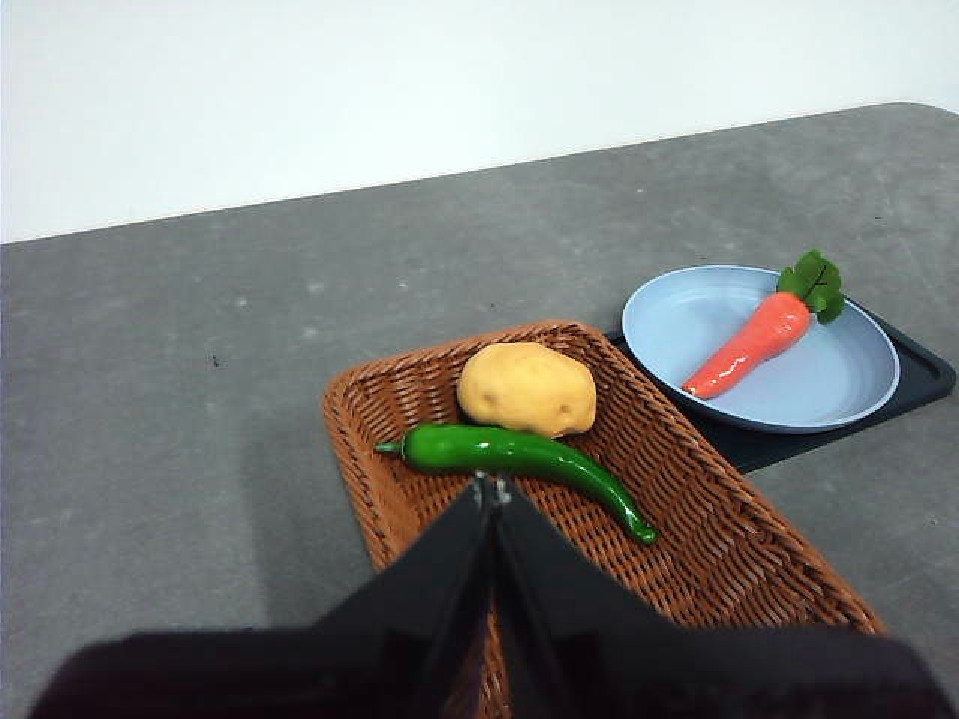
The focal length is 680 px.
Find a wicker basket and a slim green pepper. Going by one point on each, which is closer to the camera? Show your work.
Wicker basket: at (727, 562), depth ≈ 35.2 cm
Slim green pepper: at (430, 448), depth ≈ 42.1 cm
Compare the depths: 35.2 < 42.1
Closer to the camera: wicker basket
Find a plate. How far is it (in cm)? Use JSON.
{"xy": [836, 375], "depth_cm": 51.4}
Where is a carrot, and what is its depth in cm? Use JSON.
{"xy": [806, 288], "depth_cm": 54.5}
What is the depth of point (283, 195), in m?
0.779
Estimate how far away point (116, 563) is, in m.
0.399
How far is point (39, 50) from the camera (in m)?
0.612
